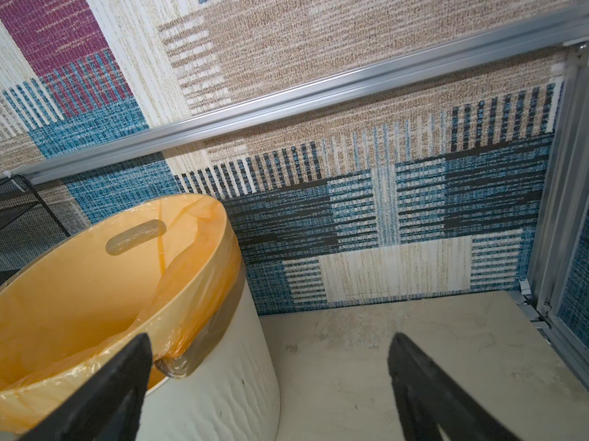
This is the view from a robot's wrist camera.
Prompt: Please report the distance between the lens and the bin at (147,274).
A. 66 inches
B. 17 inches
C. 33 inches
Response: B

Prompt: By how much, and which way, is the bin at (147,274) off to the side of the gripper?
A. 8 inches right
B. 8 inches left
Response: B

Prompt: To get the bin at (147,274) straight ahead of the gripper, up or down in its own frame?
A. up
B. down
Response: B

